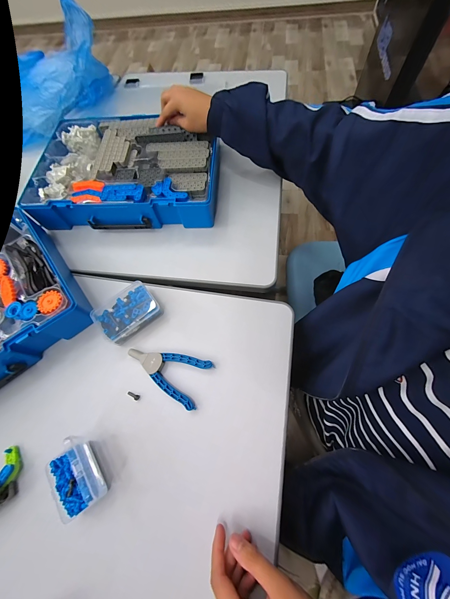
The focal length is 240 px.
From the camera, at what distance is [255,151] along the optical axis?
0.434 meters

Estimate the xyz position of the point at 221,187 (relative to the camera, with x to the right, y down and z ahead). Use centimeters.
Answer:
(-0.7, -24.5, 51.6)

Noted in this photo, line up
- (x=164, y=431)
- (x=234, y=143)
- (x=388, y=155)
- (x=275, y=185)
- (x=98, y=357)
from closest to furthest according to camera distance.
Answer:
1. (x=388, y=155)
2. (x=164, y=431)
3. (x=98, y=357)
4. (x=234, y=143)
5. (x=275, y=185)

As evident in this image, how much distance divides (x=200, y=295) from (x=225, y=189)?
0.257m

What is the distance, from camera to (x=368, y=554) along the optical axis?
22.2 cm

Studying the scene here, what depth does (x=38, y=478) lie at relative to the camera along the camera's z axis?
31.7 cm

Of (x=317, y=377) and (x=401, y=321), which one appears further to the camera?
(x=317, y=377)

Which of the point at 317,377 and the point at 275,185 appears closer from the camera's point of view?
the point at 317,377

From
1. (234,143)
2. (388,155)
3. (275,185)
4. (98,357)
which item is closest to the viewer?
(388,155)

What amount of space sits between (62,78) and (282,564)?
1.165 metres

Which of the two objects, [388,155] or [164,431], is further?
[164,431]

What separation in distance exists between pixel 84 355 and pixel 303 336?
1.228 feet

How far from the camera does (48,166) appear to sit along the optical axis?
1.591 ft

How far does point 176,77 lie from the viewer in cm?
70.1

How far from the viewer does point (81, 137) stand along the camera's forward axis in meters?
0.517

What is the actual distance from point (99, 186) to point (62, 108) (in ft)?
1.038

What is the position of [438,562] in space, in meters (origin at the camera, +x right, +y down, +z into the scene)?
(0.162, 0.199, 0.179)

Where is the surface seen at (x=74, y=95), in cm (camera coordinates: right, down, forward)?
(-36.5, -49.6, 57.4)

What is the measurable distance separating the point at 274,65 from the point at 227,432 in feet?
8.475

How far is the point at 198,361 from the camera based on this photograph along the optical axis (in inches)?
13.99

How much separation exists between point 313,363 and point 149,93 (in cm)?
87.3

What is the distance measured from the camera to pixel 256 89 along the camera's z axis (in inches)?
15.35

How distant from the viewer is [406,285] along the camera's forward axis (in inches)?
6.73
